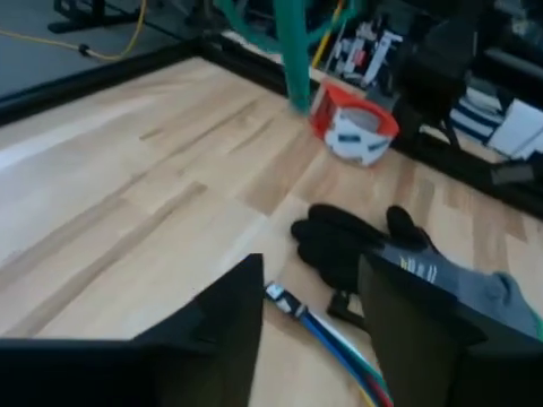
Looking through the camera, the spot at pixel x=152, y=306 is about 0.264 metres away.
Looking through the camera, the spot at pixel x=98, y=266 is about 0.277 metres away.
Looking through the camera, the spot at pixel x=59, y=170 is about 0.340 metres away.
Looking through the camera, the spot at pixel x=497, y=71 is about 0.796 metres away.
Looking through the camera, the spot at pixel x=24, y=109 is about 0.377 metres away.
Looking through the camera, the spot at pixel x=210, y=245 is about 0.323 metres away.
